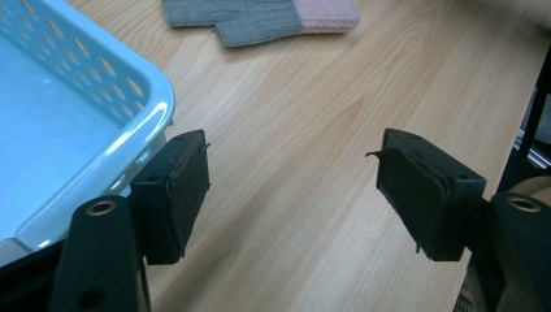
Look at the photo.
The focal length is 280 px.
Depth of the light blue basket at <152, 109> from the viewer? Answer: roughly 9.5 centimetres
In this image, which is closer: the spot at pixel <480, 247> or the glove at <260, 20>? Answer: the spot at pixel <480, 247>
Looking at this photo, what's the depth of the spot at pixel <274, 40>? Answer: roughly 23.0 centimetres
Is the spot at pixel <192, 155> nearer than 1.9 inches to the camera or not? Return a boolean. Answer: false
